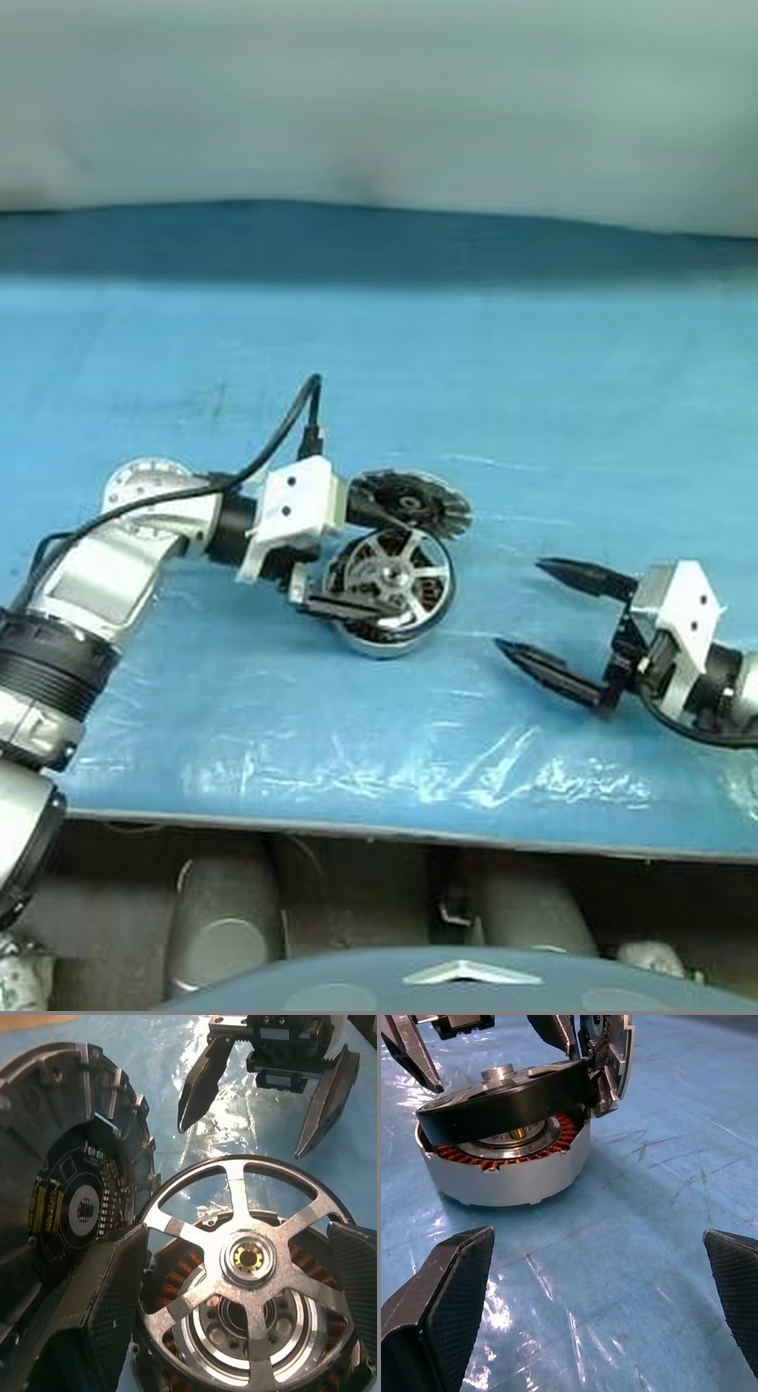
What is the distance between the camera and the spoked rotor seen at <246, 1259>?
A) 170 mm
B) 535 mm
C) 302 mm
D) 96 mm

D) 96 mm

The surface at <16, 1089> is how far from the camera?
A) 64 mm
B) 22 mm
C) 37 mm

A) 64 mm

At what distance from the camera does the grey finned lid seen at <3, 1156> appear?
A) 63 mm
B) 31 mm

A) 63 mm

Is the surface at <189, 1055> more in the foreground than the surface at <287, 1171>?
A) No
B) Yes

A) No

